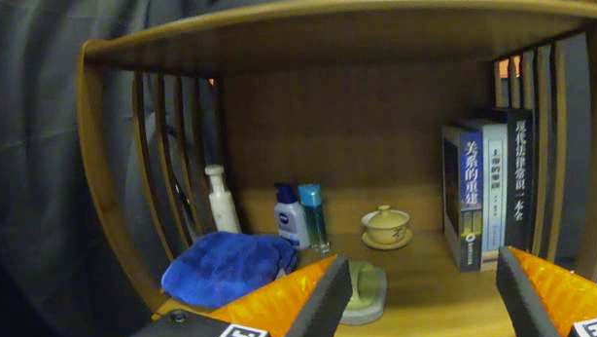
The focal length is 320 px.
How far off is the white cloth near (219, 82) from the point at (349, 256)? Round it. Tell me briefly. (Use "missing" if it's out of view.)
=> missing
What's the distance from my viewpoint to the pale round dish near (366, 290)? Round it. Tell me briefly. (Use "missing" if it's out of view.)
=> Its depth is about 39 cm.
Can you see the blue cloth? Yes or no?
=> Yes
At which pixel can you see a white bottle, and how far away, in cm? (Use "missing" if it's out of view.)
=> (220, 200), 58 cm
What's the depth of the point at (469, 241) in this frame? Round it. Tell me briefly.
=> The point at (469, 241) sits about 39 cm away.
Estimate how far from the lens the point at (363, 270) is. Round it. Tell me briefly.
=> 44 cm, roughly.
